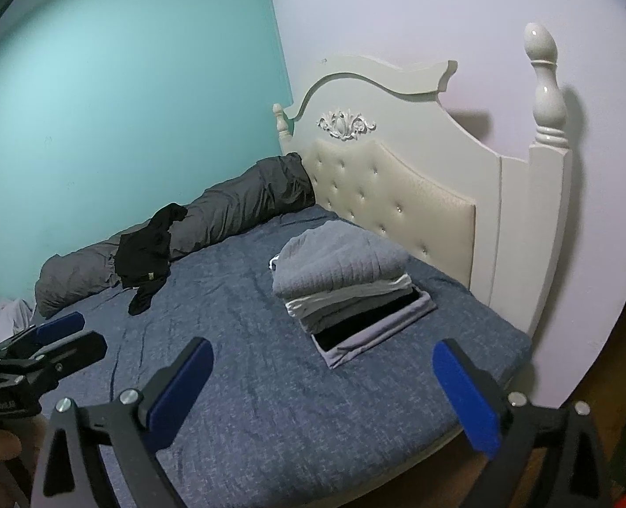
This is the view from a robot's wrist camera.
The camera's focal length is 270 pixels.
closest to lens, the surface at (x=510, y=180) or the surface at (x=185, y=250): the surface at (x=510, y=180)
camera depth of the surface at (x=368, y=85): 615 mm
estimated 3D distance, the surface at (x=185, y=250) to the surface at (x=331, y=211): 717 mm
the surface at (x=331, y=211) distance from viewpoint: 1163 mm
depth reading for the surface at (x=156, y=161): 1248 mm
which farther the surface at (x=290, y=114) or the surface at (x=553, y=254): the surface at (x=290, y=114)
